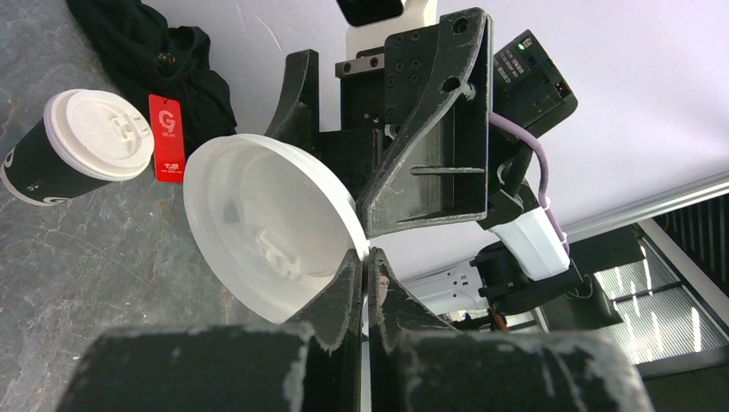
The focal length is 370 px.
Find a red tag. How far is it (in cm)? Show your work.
Location: (165, 115)
Endpoints: (164, 97), (171, 182)
Apparent size = √((171 - 164)² + (182 - 97)²) = 85 px
Real size ≈ 12.6 cm
Distance from the camera = focal length · real size / apparent size = 370 · 12.6 / 85 = 54.8 cm
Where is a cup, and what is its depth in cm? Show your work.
Location: (84, 149)
Endpoints: (55, 95), (88, 191)
Apparent size = √((88 - 55)² + (191 - 95)²) = 102 px
Real size ≈ 8.8 cm
Distance from the camera = focal length · real size / apparent size = 370 · 8.8 / 102 = 31.9 cm
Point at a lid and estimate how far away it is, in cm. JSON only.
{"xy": [97, 128], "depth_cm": 33.0}
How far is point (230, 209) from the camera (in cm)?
17.3
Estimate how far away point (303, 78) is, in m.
0.23
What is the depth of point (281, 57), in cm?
67.8
